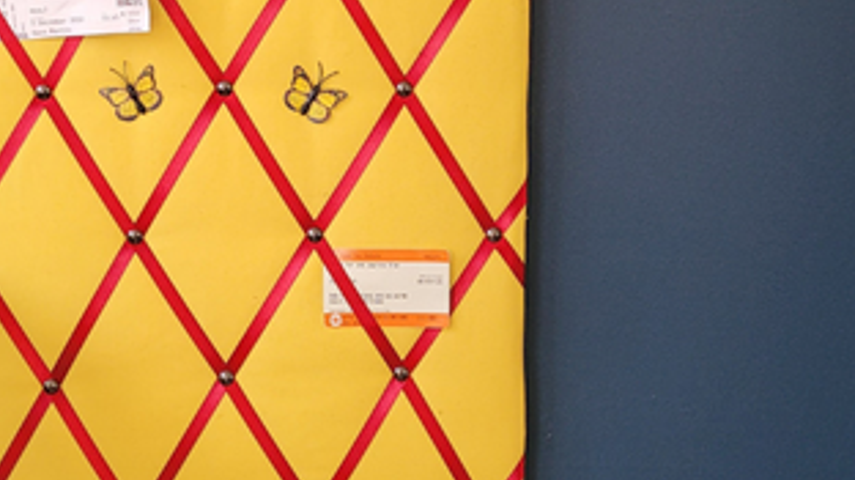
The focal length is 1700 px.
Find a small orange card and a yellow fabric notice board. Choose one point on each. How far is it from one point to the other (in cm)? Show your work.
Small orange card: pixel (390, 289), depth ≈ 114.4 cm
Yellow fabric notice board: pixel (242, 80), depth ≈ 113.5 cm
Offset in the image plane ≈ 17.2 cm
Depth offset = 114.4 - 113.5 = 0.9 cm
Total distance = √(offset in the image plane² + depth offset²) = √(17.2² + 0.9²) = 17.2 cm
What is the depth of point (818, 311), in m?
1.179
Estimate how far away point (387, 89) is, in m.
1.138
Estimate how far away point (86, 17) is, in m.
1.122
